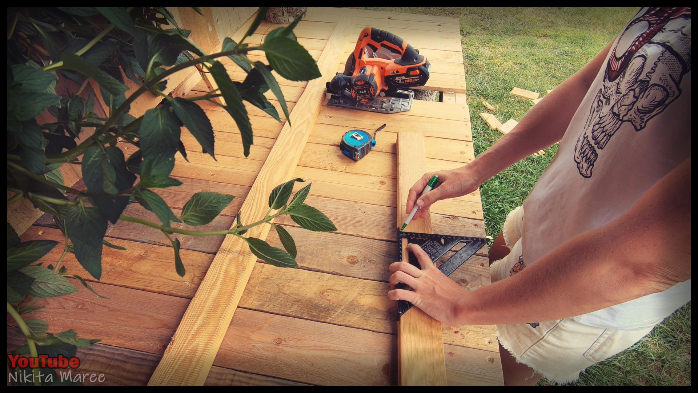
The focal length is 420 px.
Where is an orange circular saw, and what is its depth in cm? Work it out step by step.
Pixel: (379, 74)
Opposite edges: (327, 102), (420, 54)
Apparent size = sqrt((420 - 327)**2 + (102 - 54)**2) = 105 px
Actual size ~ 31.0 cm
Depth = focal length * actual size / apparent size = 420 * 31.0 / 105 = 124.0 cm
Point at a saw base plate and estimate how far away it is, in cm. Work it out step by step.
Pixel: (375, 103)
Opposite edges: (327, 103), (411, 103)
Apparent size = 411 - 327 = 84 px
Actual size ~ 23.8 cm
Depth = focal length * actual size / apparent size = 420 * 23.8 / 84 = 119.0 cm
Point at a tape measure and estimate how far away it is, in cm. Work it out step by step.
Pixel: (358, 143)
Opposite edges: (342, 151), (384, 126)
Apparent size = sqrt((384 - 342)**2 + (151 - 126)**2) = 49 px
Actual size ~ 11.7 cm
Depth = focal length * actual size / apparent size = 420 * 11.7 / 49 = 100.3 cm
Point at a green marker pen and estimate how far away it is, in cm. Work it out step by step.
Pixel: (414, 210)
Opposite edges: (401, 231), (437, 175)
Apparent size = sqrt((437 - 401)**2 + (231 - 175)**2) = 67 px
Actual size ~ 13.3 cm
Depth = focal length * actual size / apparent size = 420 * 13.3 / 67 = 83.4 cm
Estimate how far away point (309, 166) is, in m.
0.96
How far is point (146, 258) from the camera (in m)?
0.76
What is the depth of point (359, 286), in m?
0.74
